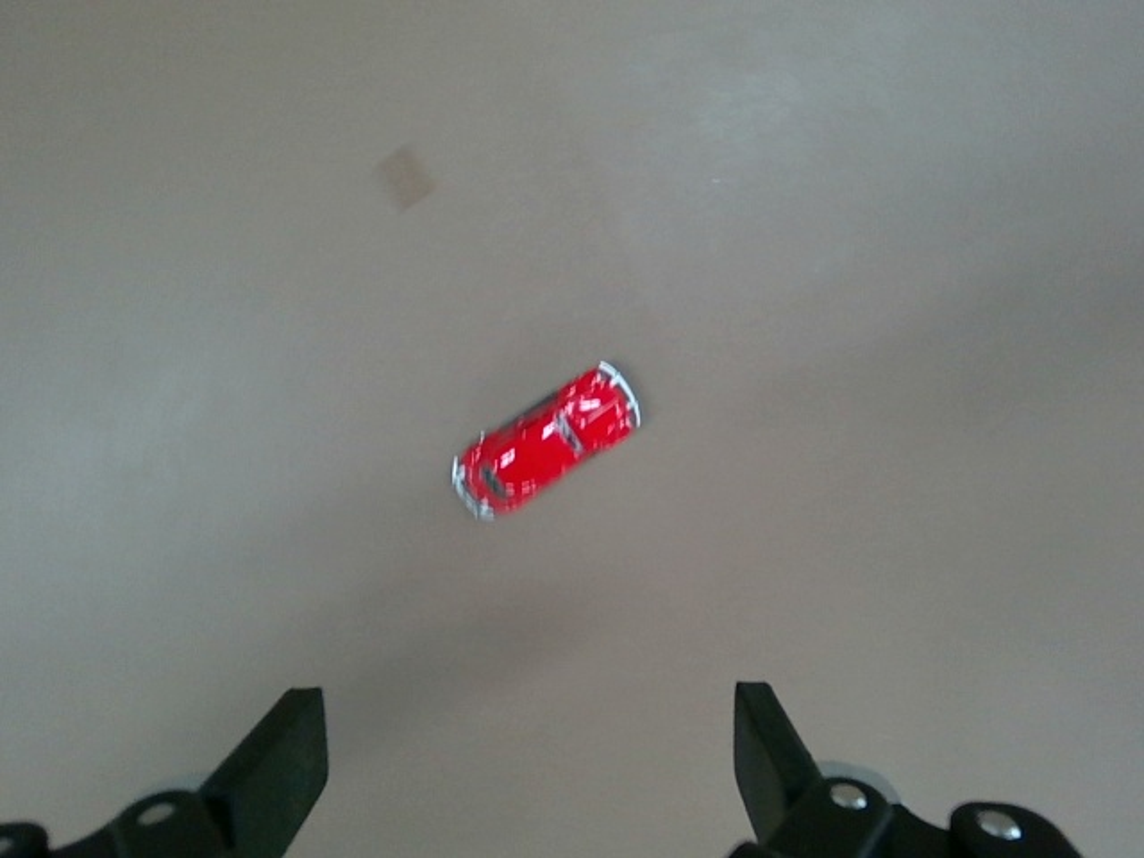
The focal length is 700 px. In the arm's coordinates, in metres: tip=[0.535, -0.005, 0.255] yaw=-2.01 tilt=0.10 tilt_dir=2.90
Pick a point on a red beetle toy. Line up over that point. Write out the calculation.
Red beetle toy: pixel (547, 442)
Where the gripper would land: (551, 465)
Offset right in the image: about -0.001 m
Offset up in the image: about 0.014 m
Image right, in the arm's axes = (cos(yaw), sin(yaw)) = (cos(-2.01), sin(-2.01)) = (-0.425, -0.905)
Image up, in the arm's axes = (-sin(yaw), cos(yaw)) = (0.905, -0.425)
Move = offset right * image right + offset up * image up = -0.001 * (-0.425, -0.905) + 0.014 * (0.905, -0.425) = (0.013, -0.005) m
Target = tip + move = (0.535, -0.005) + (0.013, -0.005) = (0.548, -0.010) m
Distance to move = sqrt(0.013^2 + (-0.005)^2) = 0.014 m
Lined up already (within 0.02 m)? 0.014 < 0.02, so yes
